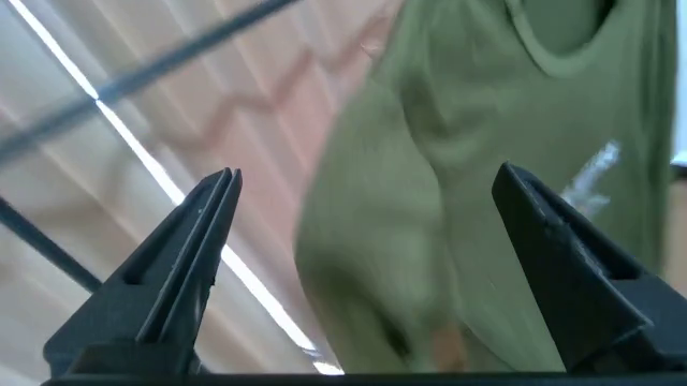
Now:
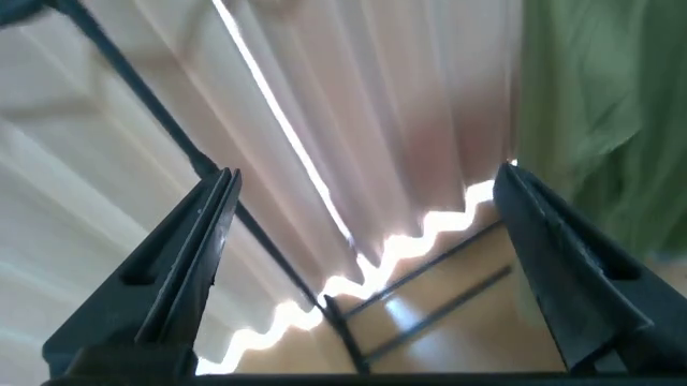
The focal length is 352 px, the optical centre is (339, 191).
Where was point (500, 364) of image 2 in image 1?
out of view
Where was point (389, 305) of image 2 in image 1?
out of view
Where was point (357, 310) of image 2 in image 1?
out of view
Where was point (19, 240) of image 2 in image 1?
out of view
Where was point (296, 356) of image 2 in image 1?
out of view
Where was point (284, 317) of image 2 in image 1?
out of view
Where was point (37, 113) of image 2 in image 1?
out of view
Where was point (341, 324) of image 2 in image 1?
out of view
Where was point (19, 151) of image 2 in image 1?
out of view
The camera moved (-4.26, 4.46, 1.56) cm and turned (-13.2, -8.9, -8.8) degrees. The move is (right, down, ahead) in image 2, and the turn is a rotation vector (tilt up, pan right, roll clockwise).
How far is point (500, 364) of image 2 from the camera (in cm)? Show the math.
Same point in image 1: out of view, so can't triangulate
Estimated depth ≈ 94.6 cm
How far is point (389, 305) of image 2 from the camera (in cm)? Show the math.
Same point in image 1: out of view, so can't triangulate
Estimated depth ≈ 115.8 cm
